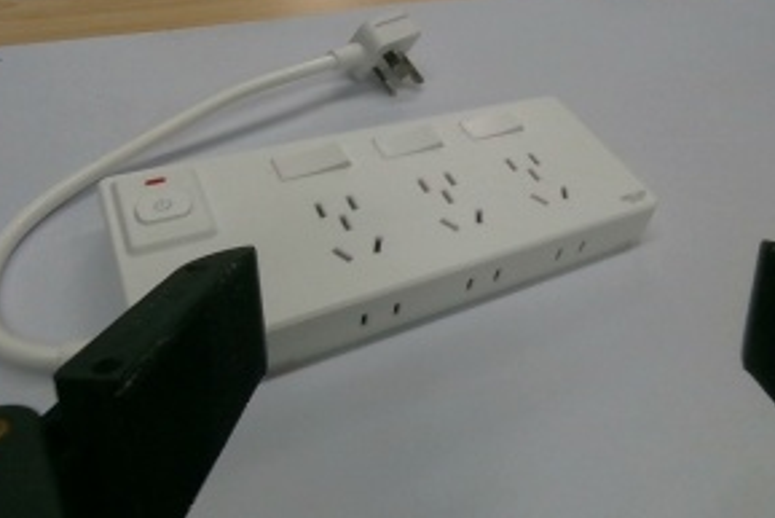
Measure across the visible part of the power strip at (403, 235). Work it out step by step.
Real size: about 21.1 cm
Endpoints: (125, 287), (648, 191)
Size in the image = sqrt((648 - 125)^2 + (287 - 191)^2) = 532 px
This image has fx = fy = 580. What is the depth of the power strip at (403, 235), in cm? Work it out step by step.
Depth = focal length * real size / size in the image = 580 * 21.1 / 532 = 23.0 cm
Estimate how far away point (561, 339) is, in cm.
22.9
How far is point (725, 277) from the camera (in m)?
0.269
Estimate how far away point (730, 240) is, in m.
0.287
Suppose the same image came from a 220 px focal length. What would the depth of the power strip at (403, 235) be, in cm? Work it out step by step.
Depth = focal length * real size / size in the image = 220 * 21.1 / 532 = 8.7 cm
